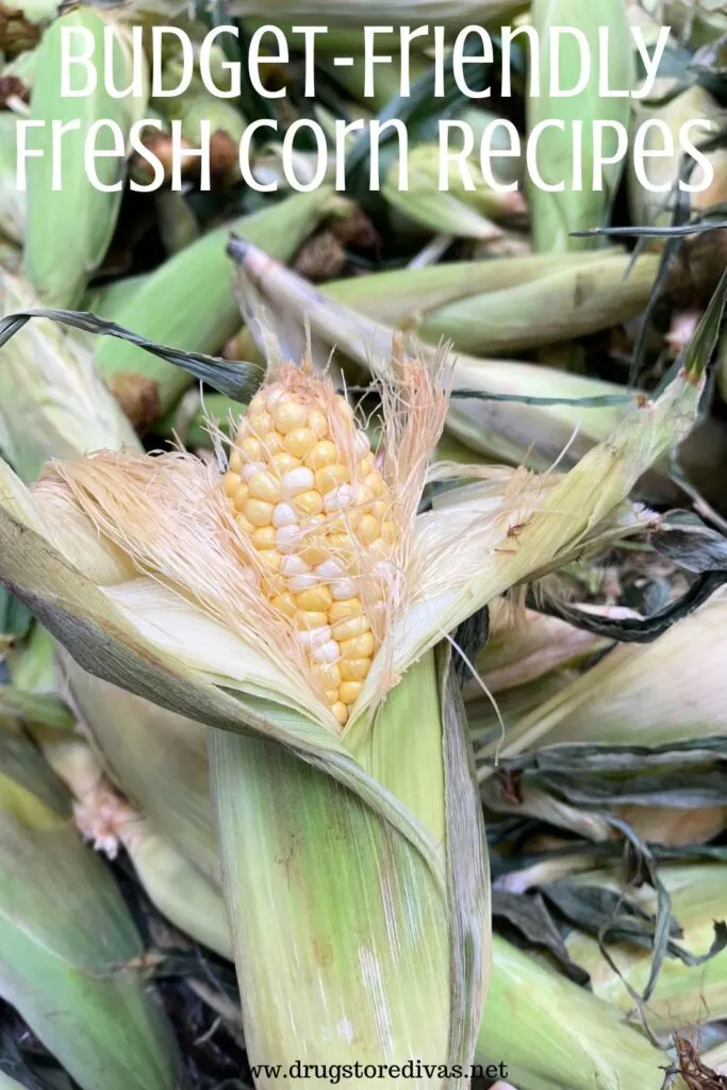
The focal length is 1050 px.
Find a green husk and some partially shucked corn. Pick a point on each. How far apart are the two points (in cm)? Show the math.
Green husk: pixel (79, 201), depth: about 48.7 cm
Partially shucked corn: pixel (316, 524), depth: about 30.4 cm
Offset across the image: about 19.3 cm
Depth offset = 48.7 - 30.4 = 18.3 cm
Distance = sqrt(offset across the image^2 + depth offset^2) = sqrt(19.3^2 + 18.3^2) = 26.6 cm
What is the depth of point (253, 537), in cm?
31.0
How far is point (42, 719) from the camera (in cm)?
41.7
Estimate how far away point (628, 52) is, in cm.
48.5
